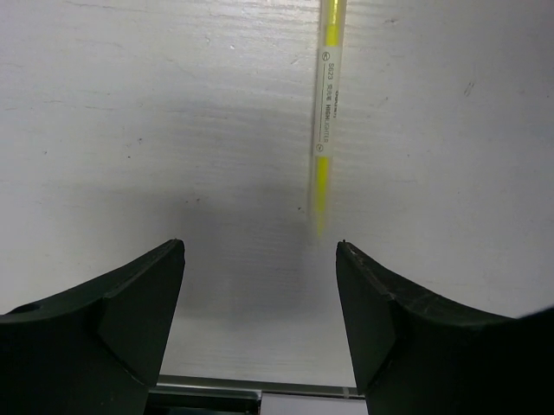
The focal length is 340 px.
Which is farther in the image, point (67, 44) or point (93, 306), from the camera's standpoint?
point (67, 44)

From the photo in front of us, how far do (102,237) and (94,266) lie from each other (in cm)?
2.2

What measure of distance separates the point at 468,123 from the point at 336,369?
173 mm

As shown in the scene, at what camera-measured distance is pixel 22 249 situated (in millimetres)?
194

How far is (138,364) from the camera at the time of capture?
10.2 cm

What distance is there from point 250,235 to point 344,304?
0.07 meters

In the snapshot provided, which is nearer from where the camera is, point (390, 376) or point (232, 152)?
point (390, 376)

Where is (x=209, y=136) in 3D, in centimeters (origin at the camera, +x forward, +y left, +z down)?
(16.7, 3.0, -3.7)

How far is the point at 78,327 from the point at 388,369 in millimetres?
71

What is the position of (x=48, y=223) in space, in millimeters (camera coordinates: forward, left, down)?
(187, 123, 7)

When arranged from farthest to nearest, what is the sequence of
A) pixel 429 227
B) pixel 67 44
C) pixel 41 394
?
pixel 429 227, pixel 67 44, pixel 41 394

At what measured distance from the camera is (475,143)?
0.550 feet

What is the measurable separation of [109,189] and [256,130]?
8.4 centimetres

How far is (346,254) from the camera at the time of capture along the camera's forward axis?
0.416ft

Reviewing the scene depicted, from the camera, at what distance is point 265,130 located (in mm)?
166

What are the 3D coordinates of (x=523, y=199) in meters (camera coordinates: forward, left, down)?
(0.179, -0.135, -0.006)

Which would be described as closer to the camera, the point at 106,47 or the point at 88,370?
the point at 88,370

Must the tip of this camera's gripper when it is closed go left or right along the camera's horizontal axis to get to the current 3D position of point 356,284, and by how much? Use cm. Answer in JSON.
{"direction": "right", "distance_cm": 3.4}

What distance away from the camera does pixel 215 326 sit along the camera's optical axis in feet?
0.71

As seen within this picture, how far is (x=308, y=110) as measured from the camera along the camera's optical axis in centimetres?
16.2

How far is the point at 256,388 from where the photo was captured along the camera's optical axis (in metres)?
0.24

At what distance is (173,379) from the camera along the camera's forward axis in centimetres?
23.7

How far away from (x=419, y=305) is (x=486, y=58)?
0.13 m

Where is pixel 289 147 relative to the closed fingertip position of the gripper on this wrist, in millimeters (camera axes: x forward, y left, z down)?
(20, -15, -48)

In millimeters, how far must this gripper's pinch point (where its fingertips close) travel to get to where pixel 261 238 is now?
40

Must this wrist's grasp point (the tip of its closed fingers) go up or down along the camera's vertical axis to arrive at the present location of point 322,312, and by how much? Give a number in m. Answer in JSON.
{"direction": "down", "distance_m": 0.047}

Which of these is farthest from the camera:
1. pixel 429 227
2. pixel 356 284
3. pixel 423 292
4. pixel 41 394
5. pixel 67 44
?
pixel 429 227
